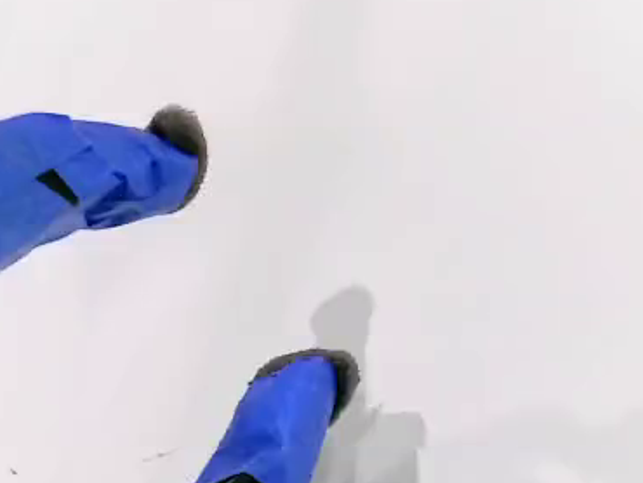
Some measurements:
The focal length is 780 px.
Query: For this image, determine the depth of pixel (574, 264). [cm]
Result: About 14.6 cm
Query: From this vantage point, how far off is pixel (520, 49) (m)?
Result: About 0.168 m
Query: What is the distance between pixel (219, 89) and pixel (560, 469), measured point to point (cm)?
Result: About 15.3 cm
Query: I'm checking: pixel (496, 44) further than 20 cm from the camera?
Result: No
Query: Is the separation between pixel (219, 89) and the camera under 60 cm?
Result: Yes
